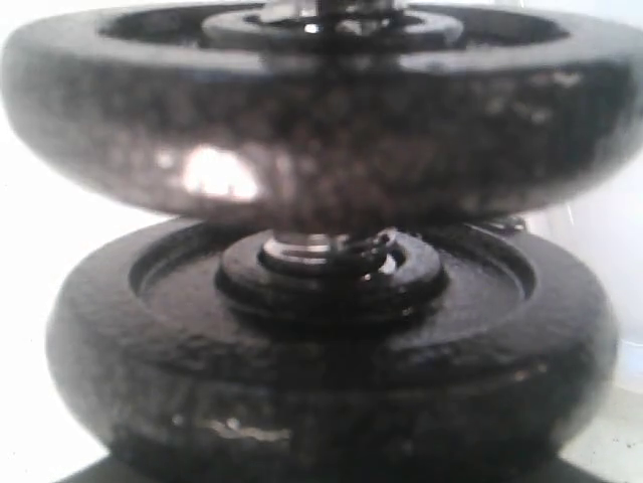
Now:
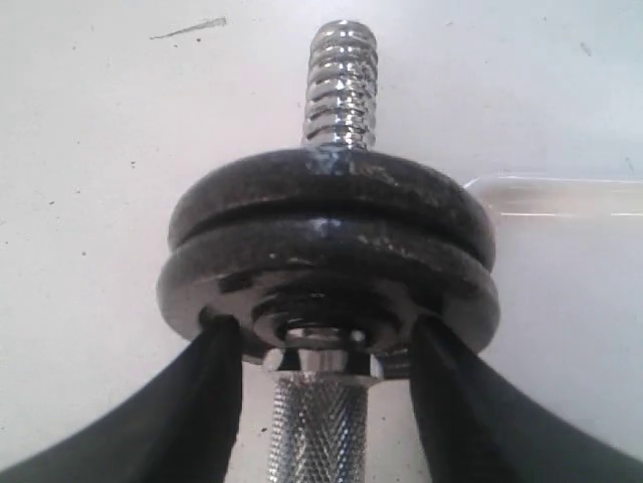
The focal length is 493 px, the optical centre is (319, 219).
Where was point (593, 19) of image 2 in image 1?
out of view
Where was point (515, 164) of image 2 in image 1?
out of view
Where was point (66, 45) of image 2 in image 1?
out of view
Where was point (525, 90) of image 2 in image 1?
out of view
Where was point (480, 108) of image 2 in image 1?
out of view
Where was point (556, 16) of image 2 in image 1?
out of view
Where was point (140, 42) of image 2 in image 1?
out of view
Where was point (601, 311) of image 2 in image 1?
out of view
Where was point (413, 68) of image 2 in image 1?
out of view
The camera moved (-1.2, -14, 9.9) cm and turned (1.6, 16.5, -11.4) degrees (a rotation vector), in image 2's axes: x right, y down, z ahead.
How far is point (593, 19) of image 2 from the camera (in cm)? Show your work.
In image 1: out of view, so can't triangulate
Depth by eye ≈ 25.0 cm
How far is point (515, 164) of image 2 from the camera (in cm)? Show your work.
In image 1: out of view, so can't triangulate
Depth by eye ≈ 21.6 cm
